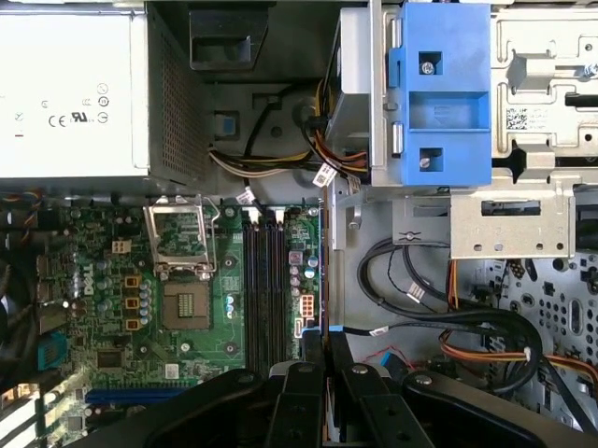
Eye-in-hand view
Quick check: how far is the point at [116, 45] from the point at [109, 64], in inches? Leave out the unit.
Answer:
0.4
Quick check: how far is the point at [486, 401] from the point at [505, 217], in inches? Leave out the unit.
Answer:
4.3
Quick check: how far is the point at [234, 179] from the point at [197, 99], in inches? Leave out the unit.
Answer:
3.2
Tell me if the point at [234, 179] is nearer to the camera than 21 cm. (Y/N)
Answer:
N
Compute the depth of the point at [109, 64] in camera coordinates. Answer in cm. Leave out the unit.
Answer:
17.3
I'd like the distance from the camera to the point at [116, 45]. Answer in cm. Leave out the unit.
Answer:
17.3
